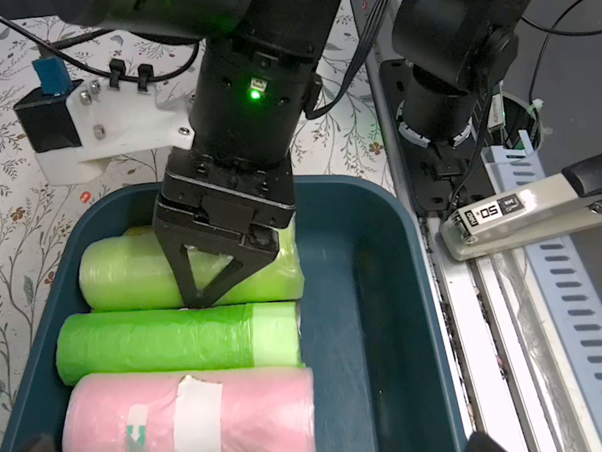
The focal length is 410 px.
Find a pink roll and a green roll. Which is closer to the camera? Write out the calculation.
Pink roll: pixel (228, 424), depth ≈ 20.7 cm
Green roll: pixel (244, 335), depth ≈ 24.0 cm
Comparison: 20.7 < 24.0
Answer: pink roll
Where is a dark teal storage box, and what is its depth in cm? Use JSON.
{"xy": [391, 442], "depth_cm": 26.9}
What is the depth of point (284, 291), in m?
0.26
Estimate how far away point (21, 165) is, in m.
0.44
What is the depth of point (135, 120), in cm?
22.8
